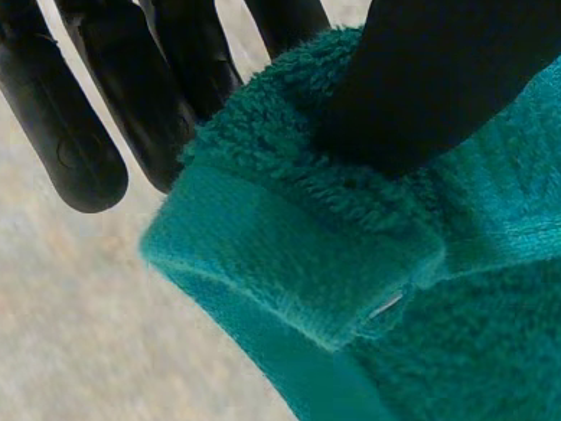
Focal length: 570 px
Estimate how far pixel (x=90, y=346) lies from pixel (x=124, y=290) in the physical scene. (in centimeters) Approx. 7.4 cm.
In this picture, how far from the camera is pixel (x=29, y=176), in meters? Approx. 0.648 m.
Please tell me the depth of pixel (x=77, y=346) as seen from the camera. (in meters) Approx. 0.638 m.
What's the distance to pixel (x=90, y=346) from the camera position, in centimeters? Approx. 64.0 cm.
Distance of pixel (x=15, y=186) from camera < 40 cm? No.
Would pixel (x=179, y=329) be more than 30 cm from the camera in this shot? Yes.
